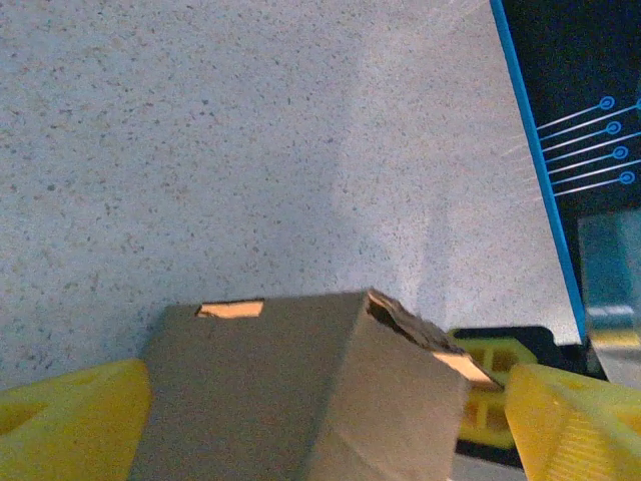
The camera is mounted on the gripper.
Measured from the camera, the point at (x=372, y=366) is 0.10 m away.
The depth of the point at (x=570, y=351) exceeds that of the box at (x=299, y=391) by 0.05 m.
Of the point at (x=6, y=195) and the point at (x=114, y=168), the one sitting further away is the point at (x=114, y=168).
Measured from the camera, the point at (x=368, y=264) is 0.33 m away.
